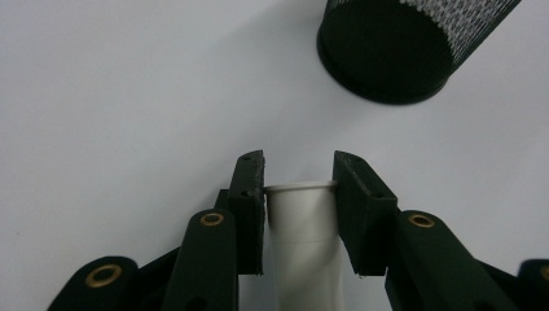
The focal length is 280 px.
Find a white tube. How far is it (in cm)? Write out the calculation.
Location: (303, 227)
Edges: (273, 250), (339, 244)
Span in the image = sqrt((339 - 273)**2 + (250 - 244)**2) = 66 px
Actual span ~ 2.1 cm
Distance from the camera = focal length * actual span / span in the image = 280 * 2.1 / 66 = 8.9 cm
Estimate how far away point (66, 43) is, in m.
0.17
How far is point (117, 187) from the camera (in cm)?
13.2
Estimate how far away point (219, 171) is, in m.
0.14
